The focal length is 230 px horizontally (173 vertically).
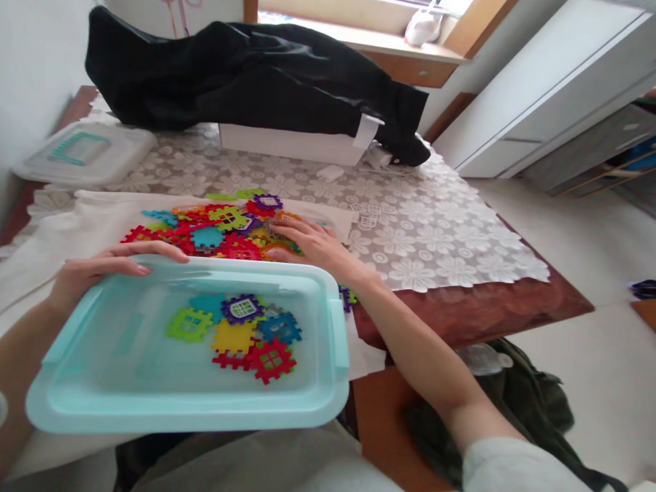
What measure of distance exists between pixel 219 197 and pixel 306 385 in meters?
0.393

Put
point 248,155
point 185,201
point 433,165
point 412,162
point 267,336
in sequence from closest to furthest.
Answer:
point 267,336 < point 185,201 < point 248,155 < point 412,162 < point 433,165

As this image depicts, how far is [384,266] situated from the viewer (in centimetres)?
45.7

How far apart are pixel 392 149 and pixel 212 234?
49.7cm

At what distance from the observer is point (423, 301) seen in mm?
441

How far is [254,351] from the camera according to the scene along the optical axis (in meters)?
0.281

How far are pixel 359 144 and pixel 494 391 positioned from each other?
30.05 inches

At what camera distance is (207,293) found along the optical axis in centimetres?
31.8

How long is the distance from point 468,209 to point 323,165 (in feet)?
1.299

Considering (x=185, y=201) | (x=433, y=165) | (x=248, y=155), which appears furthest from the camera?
(x=433, y=165)

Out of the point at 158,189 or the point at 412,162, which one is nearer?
the point at 158,189

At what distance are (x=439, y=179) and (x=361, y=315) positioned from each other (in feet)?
1.871

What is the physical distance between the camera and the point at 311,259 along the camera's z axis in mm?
331

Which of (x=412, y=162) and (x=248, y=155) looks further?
(x=412, y=162)

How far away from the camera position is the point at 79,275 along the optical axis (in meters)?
0.167

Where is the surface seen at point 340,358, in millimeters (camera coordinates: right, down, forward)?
(10, 137, 216)

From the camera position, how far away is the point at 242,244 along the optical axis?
1.154 feet

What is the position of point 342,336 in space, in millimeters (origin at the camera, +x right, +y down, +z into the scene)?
(13, 118, 233)

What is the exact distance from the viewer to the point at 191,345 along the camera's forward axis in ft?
0.884

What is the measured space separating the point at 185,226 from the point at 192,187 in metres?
0.167

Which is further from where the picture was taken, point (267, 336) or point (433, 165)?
point (433, 165)

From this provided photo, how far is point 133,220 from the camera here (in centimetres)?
33.2

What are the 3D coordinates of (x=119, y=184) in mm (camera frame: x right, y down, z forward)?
(-387, -153, 372)
